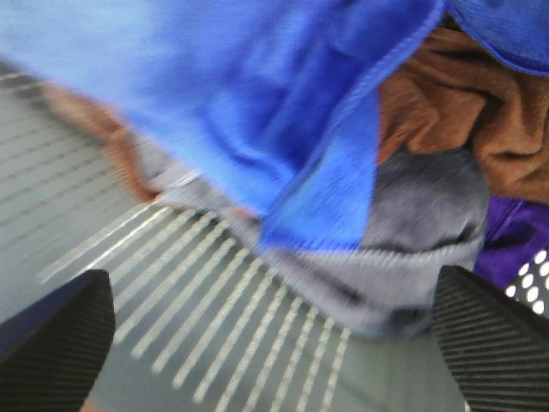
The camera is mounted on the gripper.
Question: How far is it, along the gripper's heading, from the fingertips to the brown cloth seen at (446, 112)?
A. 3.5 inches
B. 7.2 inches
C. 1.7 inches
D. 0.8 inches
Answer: A

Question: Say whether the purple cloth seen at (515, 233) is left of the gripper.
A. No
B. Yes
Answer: A

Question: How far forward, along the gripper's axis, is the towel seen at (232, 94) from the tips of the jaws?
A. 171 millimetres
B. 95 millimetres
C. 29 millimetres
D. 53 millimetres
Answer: B

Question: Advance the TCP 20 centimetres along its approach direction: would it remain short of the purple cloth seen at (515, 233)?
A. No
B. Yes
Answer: A

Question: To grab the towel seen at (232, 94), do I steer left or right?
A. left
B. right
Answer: A

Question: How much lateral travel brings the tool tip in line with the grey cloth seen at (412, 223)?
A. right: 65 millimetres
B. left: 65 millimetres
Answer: A

